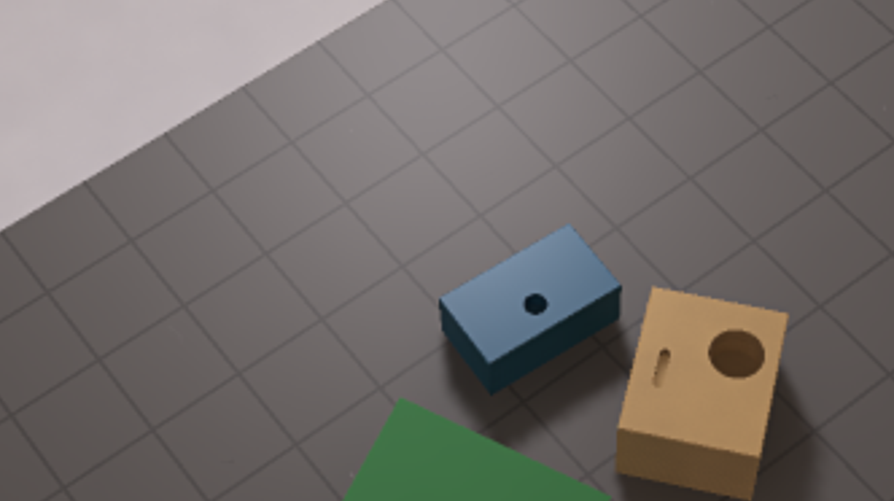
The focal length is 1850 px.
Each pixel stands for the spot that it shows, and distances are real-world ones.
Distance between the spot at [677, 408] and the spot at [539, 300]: 8 cm
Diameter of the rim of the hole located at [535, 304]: 1 cm
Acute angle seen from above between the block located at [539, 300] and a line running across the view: 33°
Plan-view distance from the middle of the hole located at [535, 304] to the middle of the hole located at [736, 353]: 9 cm
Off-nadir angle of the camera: 33°
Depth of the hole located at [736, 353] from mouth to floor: 2 cm
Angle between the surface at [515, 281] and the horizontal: 1°
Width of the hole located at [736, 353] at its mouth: 2 cm
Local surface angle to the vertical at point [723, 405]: 90°
